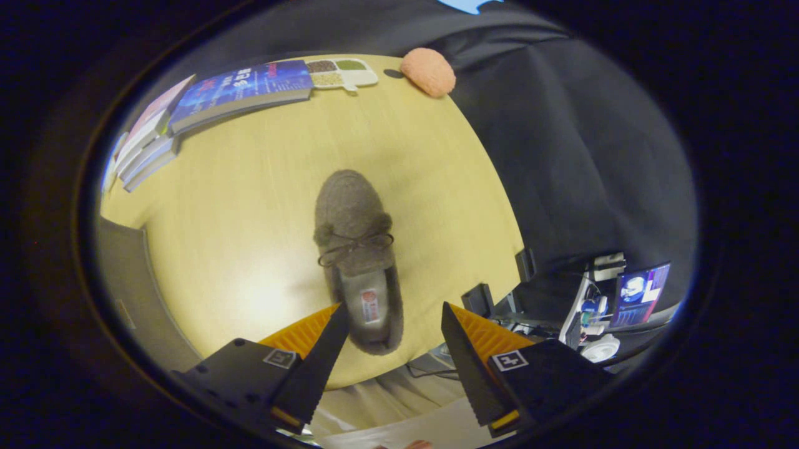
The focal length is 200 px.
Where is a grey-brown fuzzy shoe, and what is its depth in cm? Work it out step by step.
Position in the image: (353, 239)
Edge pixels: (323, 267), (394, 258)
Size in the image = √((394 − 323)² + (267 − 258)²) = 72 px
Real size ≈ 6.9 cm
Distance from the camera = focal length × real size / size in the image = 200 × 6.9 / 72 = 19.2 cm
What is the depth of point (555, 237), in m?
0.830
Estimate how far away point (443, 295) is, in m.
0.301
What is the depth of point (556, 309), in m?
0.915
